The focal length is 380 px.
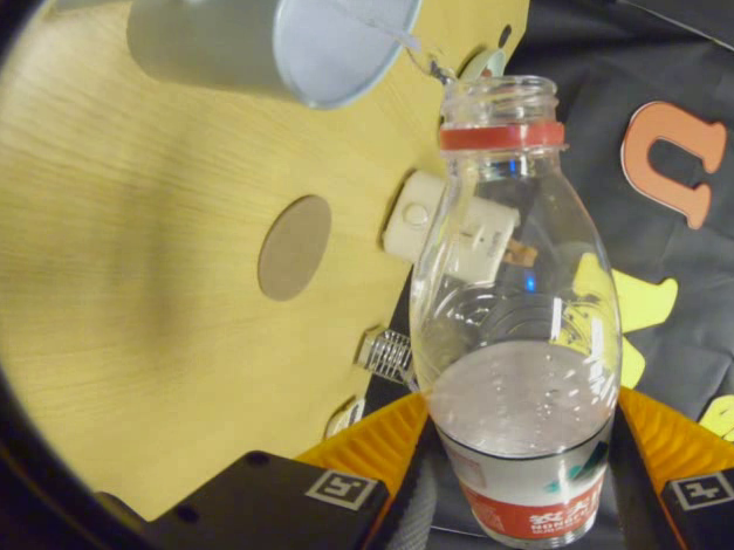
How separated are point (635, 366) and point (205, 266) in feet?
3.06

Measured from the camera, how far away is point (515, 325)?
87mm

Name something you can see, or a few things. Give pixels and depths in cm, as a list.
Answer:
- white cup (281, 8): 9.8 cm
- bottle (515, 295): 8.6 cm

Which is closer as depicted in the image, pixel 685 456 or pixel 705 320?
pixel 685 456

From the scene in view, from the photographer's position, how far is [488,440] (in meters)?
0.10

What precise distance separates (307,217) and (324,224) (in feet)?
0.14

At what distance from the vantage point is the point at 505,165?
3.32 inches

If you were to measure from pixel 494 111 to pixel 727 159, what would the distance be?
1066mm

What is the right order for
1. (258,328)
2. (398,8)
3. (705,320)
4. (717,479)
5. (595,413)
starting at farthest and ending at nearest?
(705,320) → (258,328) → (398,8) → (595,413) → (717,479)

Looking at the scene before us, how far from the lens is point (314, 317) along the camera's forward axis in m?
0.54

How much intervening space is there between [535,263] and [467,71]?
615 millimetres

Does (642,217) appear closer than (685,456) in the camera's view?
No

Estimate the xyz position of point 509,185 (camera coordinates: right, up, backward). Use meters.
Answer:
(0.033, 0.025, -0.085)

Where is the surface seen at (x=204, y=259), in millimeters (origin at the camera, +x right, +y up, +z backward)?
(-143, 11, -308)

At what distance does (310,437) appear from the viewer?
2.193ft

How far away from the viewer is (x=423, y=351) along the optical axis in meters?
0.11

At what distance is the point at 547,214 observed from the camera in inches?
3.26

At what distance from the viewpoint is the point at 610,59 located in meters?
0.66
